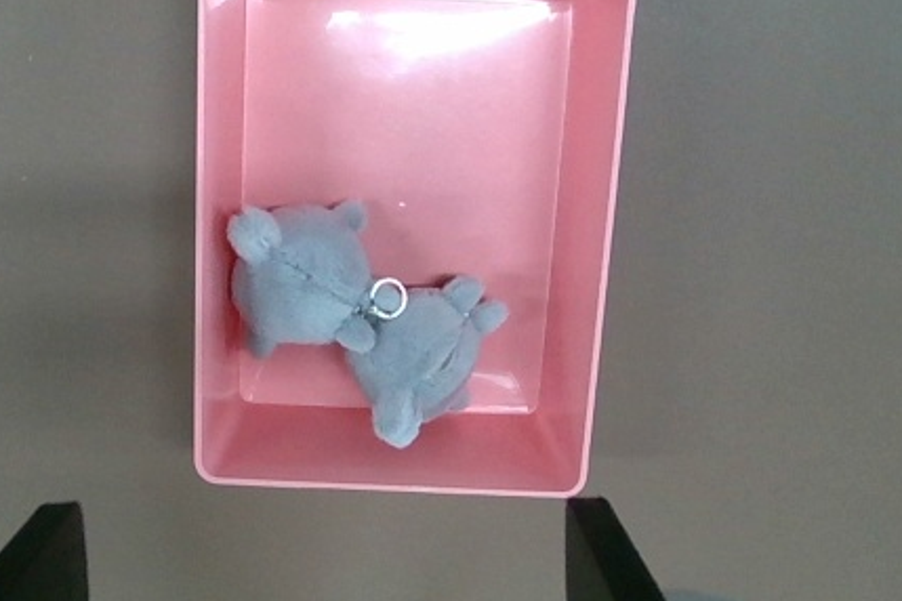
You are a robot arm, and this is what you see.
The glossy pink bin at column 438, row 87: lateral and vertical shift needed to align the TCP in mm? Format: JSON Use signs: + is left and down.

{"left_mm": -55, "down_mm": -102}

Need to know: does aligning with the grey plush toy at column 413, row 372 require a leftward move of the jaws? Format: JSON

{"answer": false}

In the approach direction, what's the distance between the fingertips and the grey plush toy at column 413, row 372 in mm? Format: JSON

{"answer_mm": 344}

